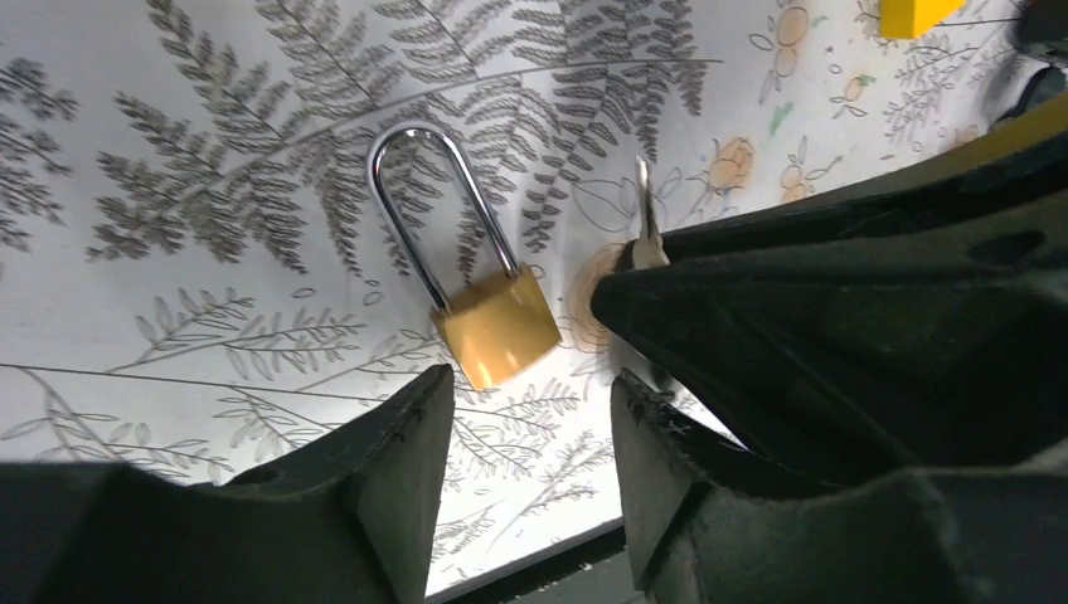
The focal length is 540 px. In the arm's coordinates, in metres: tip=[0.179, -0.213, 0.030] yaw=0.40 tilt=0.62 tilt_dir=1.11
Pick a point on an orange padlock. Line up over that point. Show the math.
Orange padlock: pixel (495, 321)
Going straight down, the gripper lands at: (525, 371)
Gap right in the picture ≈ -0.007 m
Gap up in the picture ≈ 0.016 m
Picture right, in the arm's axes = (cos(yaw), sin(yaw)) = (cos(0.40), sin(0.40)) = (0.921, 0.389)
Picture up, in the arm's axes = (-sin(yaw), cos(yaw)) = (-0.389, 0.921)
Move = gap right × picture right + gap up × picture up = -0.007 × (0.921, 0.389) + 0.016 × (-0.389, 0.921) = (-0.013, 0.012) m
New position = tip + move = (0.179, -0.213) + (-0.013, 0.012) = (0.166, -0.201) m
Length of the move = √((-0.013)² + 0.012²) = 0.018 m
Lined up to begin with (within 0.02 m)? 0.018 < 0.02, so yes
